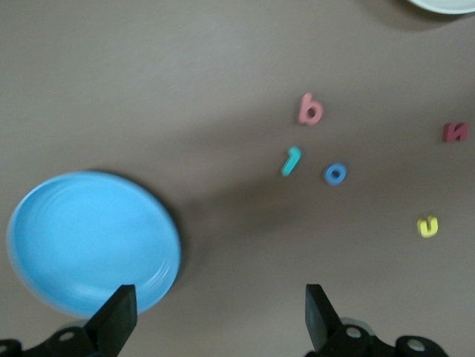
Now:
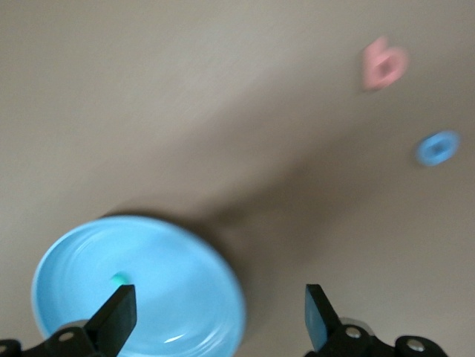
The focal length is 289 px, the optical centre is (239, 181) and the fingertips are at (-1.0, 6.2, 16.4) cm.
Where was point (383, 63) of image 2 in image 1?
[310, 109]
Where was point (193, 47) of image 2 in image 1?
[184, 63]
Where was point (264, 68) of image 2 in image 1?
[233, 92]
